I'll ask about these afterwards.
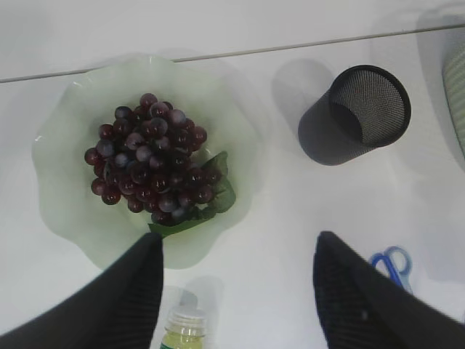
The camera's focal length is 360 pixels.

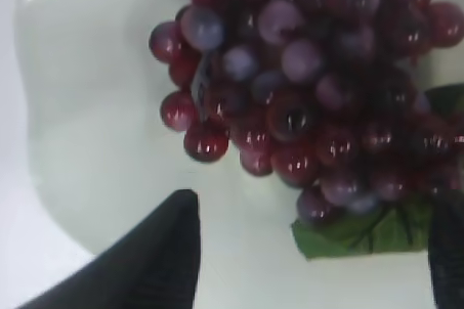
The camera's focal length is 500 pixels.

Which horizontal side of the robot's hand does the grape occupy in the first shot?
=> left
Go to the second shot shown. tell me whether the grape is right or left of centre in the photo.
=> right
